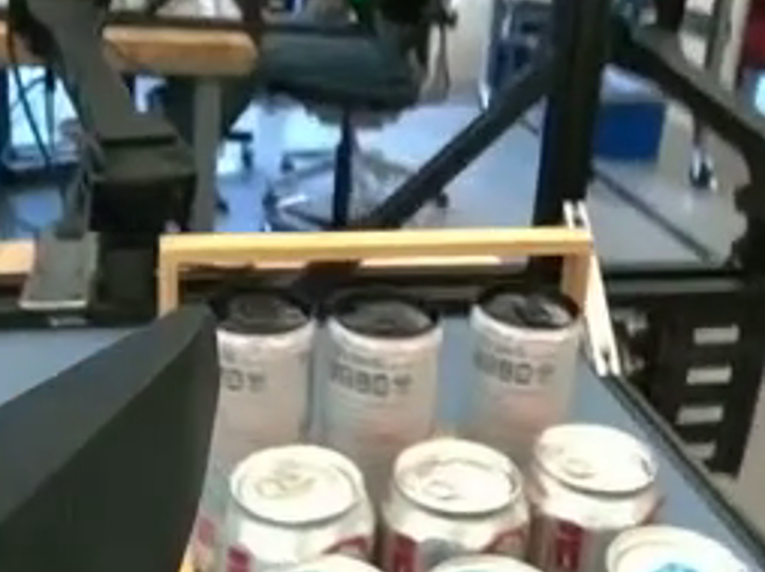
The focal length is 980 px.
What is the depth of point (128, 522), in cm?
8.0
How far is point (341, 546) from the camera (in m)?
0.372
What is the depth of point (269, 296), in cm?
48.0
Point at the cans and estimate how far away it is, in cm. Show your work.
Position in the image: (456, 531)
Opposite edges: (386, 525), (522, 484)
Span in pixels = √((522 - 386)² + (525 - 484)²) = 142 px
Physical span ≈ 5.7 cm
Depth = focal length × physical span / span in pixels = 980 × 5.7 / 142 = 39.3 cm
